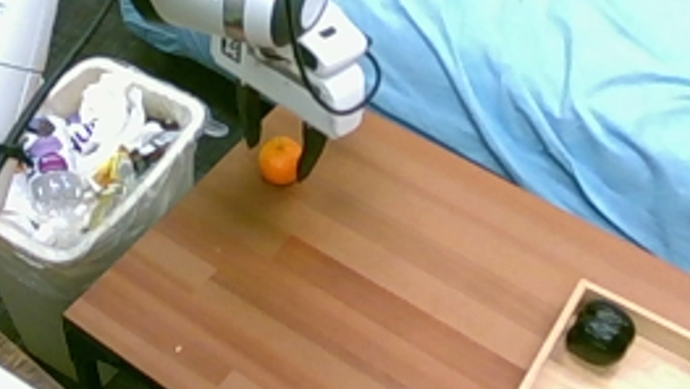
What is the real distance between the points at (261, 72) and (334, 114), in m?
0.113
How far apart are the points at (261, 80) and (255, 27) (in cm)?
19.8
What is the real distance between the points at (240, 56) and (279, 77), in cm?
6.3
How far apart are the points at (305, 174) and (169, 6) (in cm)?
29.5
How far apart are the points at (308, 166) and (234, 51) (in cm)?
15.1
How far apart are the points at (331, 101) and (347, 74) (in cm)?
3.1
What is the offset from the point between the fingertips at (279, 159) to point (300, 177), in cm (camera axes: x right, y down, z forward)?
2.1, 2.0, -3.6
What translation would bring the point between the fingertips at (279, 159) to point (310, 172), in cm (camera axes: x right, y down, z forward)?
3.3, 1.4, -3.6
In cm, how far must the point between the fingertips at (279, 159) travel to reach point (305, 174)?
5.2
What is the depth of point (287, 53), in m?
1.049
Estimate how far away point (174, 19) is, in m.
0.969
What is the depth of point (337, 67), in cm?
103.1
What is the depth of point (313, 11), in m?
0.950
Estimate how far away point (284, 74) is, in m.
1.098
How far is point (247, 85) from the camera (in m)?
1.170
